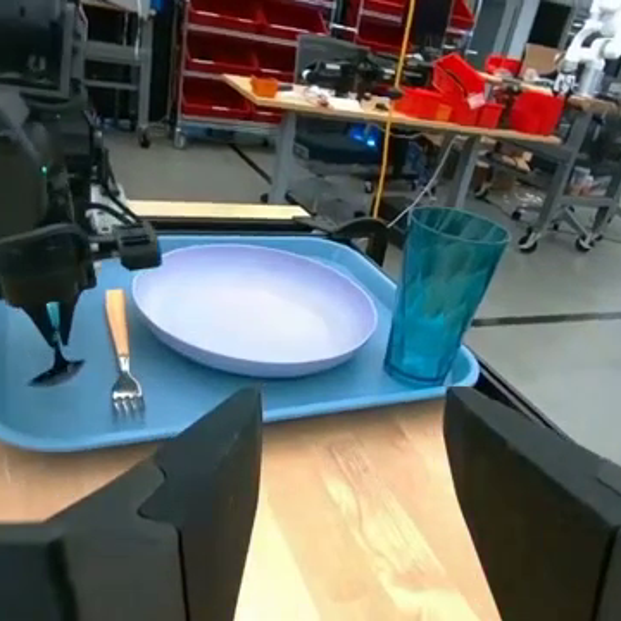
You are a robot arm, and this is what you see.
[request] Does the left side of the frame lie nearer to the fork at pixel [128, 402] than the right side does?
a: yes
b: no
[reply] a: yes
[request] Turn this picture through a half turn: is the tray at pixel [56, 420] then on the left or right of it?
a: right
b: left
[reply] a: right
